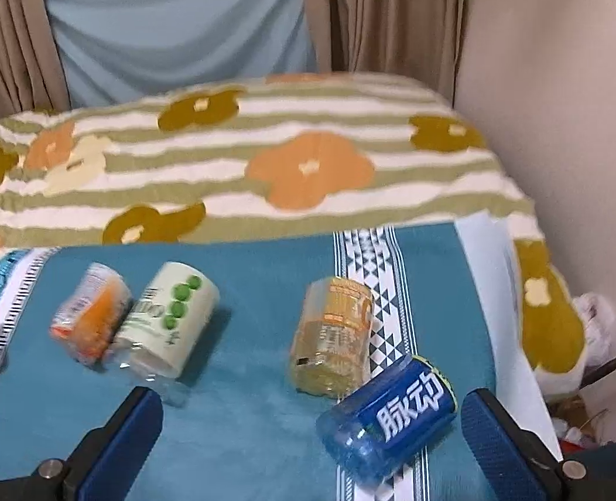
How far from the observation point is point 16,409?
25.8 cm

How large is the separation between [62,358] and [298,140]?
715mm

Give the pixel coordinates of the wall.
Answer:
[601,95]

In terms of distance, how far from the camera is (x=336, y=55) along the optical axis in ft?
4.161

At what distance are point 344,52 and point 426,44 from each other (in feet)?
1.051

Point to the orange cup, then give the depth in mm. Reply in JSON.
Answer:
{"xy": [94, 315], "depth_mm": 282}

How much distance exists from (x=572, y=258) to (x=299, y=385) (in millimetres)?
754

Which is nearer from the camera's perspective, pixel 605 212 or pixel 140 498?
pixel 140 498

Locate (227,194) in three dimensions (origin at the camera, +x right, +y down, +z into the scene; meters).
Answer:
(-0.169, -0.119, 0.743)

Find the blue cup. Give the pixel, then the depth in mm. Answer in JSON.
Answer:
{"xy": [390, 421], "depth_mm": 201}

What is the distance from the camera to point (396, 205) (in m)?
0.672

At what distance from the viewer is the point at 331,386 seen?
0.257 metres

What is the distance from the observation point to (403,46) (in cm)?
120.0

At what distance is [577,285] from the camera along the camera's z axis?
2.172 feet

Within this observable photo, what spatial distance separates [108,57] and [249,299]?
1.479 metres

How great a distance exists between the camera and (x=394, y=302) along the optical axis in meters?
0.333

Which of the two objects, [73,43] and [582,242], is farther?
[73,43]

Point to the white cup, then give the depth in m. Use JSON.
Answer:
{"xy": [167, 324], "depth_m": 0.261}

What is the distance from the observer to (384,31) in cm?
116.1

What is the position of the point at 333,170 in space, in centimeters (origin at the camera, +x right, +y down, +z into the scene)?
(5.5, -17.6, 77.6)

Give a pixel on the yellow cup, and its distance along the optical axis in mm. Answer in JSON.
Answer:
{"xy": [334, 336], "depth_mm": 251}

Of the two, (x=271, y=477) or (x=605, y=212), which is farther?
(x=605, y=212)
